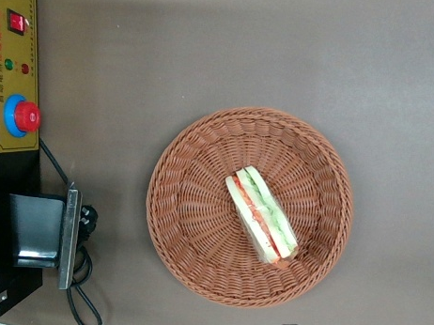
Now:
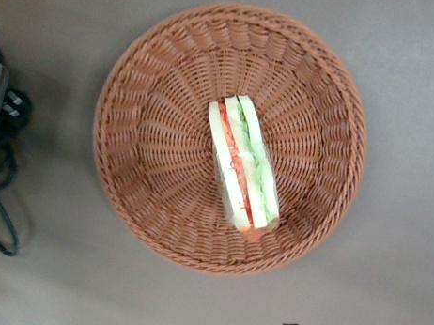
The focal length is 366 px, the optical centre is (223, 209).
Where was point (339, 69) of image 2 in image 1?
[311, 131]
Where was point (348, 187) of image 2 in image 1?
[345, 212]
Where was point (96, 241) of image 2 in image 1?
[162, 307]
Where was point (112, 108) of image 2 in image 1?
[157, 200]
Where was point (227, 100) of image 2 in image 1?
[238, 172]
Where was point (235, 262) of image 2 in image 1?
[276, 293]
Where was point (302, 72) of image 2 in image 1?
[286, 139]
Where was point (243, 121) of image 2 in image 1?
[253, 184]
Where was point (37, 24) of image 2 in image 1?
[91, 156]
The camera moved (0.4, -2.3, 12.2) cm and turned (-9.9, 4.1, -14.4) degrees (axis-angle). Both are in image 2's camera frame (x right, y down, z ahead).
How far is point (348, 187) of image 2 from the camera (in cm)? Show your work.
In image 1: (345, 212)
Lens distortion: small
With the camera's turn undone = (345, 212) rotated by (9.9, -4.1, 14.4) degrees = (321, 176)
Shift in x = 321 - 348 = -27 px
Pixels from centre = 321 - 223 = 98 px
Depth = (focal length × move right - pixels from centre × move ahead) / shift = (366 × 0.4 - 98 × 12.2) / (-27) = (146.4 - 1195.6) / (-27) = -1049.2 / (-27) = 38.9 cm
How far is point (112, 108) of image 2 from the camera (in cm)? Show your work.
In image 1: (157, 200)
Lens distortion: small
With the camera's turn undone = (157, 200) rotated by (9.9, -4.1, 14.4) degrees = (141, 115)
Shift in x = 141 - 112 = 29 px
Pixels from centre = 141 - 223 = -82 px
Depth = (focal length × move right - pixels from centre × move ahead) / shift = (366 × 0.4 - (-82) × 12.2) / 29 = (146.4 - (-1000.4)) / 29 = 1146.8 / 29 = 39.5 cm
